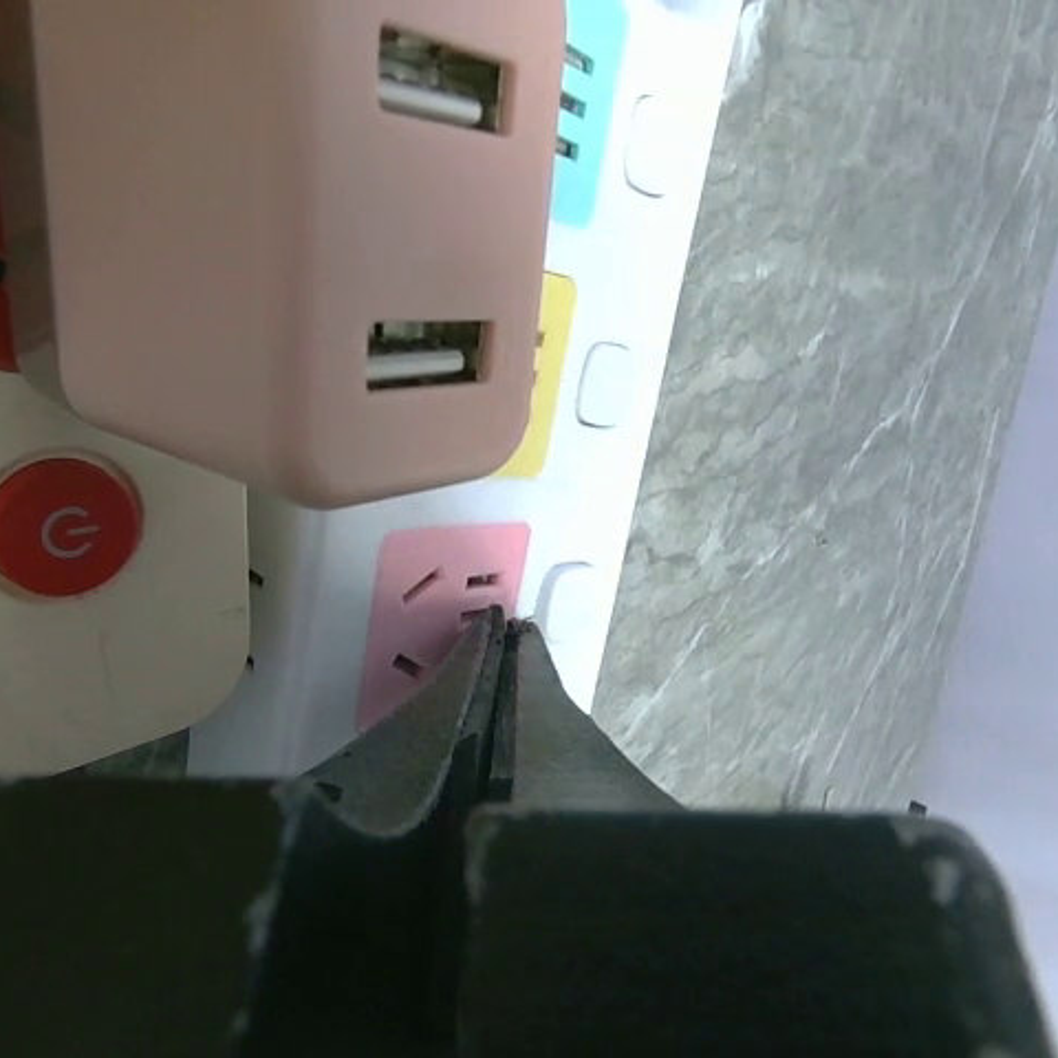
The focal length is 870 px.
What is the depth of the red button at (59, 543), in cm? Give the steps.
Physical size ≈ 1.5 cm
Edge pixels: (59, 459), (59, 596)
Size in the image = 596 − 459 = 137 px
Depth = focal length × physical size ÷ size in the image = 870 × 1.5 ÷ 137 = 9.5 cm
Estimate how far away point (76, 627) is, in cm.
9.8
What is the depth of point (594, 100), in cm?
13.0
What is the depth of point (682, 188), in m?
0.152
